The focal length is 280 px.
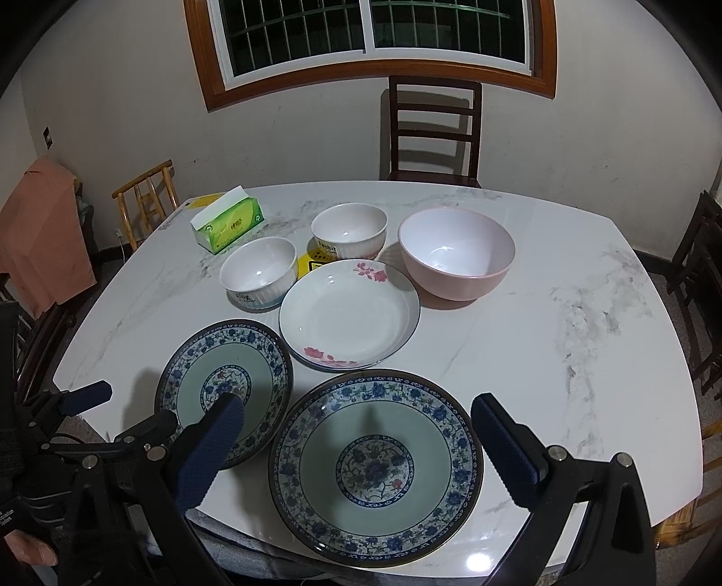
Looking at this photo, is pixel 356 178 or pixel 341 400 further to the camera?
pixel 356 178

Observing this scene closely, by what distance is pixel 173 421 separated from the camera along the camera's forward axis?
0.145 metres

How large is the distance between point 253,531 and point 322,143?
1.280 m

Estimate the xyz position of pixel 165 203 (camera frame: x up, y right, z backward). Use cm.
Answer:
(63.5, -111.9, -125.7)

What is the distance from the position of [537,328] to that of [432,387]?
18.0 cm

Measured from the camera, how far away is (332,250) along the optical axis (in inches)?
14.77

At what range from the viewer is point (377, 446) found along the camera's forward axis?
0.243 metres

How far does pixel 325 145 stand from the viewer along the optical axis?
1055 millimetres

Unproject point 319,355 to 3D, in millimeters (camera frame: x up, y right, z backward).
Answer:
(-50, -42, -310)

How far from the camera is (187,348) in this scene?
0.327 meters

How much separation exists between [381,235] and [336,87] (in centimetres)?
92.7

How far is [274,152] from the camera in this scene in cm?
109.7

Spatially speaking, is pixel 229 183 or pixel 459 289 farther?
pixel 229 183

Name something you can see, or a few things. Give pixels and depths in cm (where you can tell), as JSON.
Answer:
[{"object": "pink bowl", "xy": [457, 254], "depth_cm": 38.7}, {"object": "yellow sticker", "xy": [314, 262]}]

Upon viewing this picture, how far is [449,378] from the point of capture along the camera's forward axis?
28.6 centimetres

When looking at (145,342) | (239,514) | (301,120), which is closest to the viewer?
(239,514)

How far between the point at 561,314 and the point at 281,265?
1.383 ft

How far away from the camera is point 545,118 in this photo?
2.441 ft
